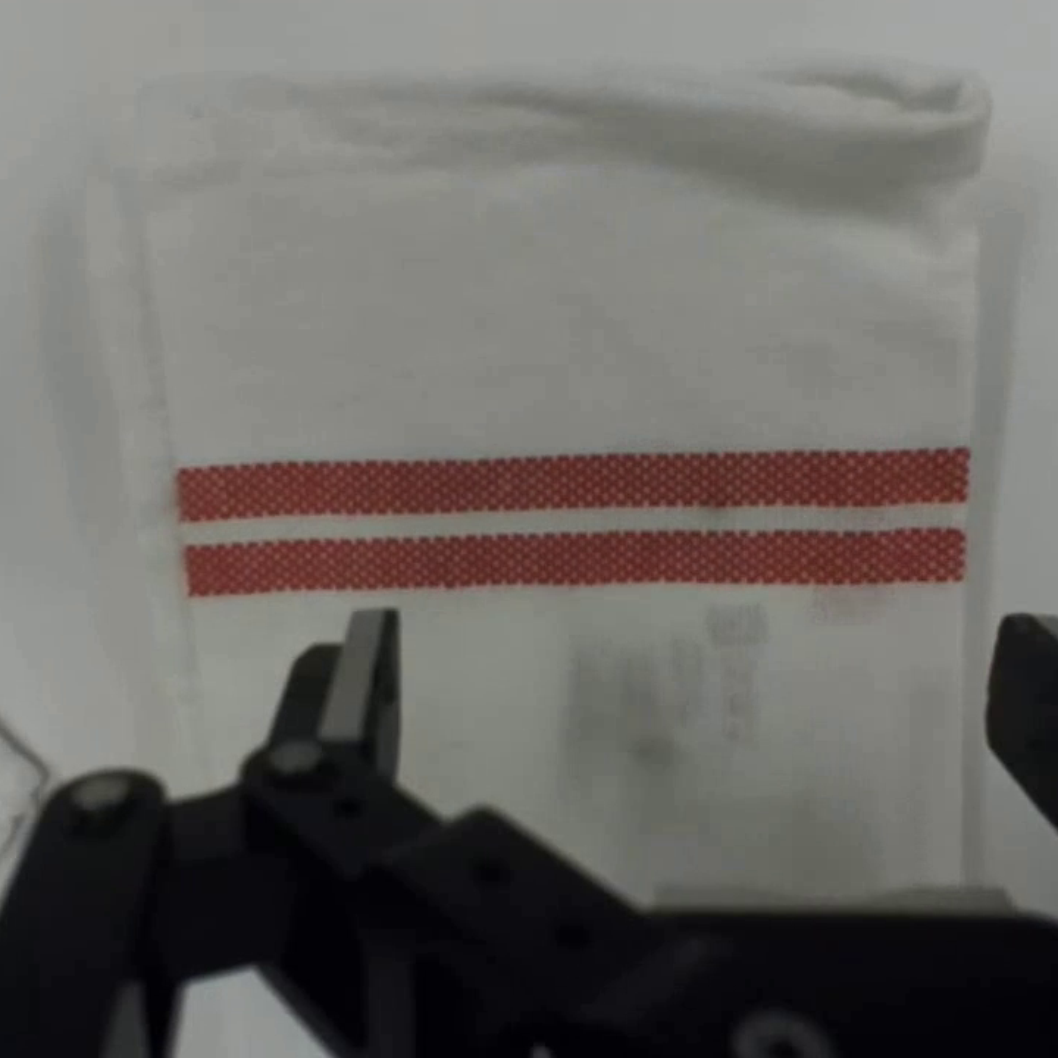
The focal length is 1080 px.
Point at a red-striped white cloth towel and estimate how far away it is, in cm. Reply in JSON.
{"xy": [541, 354], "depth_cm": 20.3}
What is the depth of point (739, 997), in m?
0.076
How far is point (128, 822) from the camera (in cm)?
10.5
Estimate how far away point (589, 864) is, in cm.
22.8
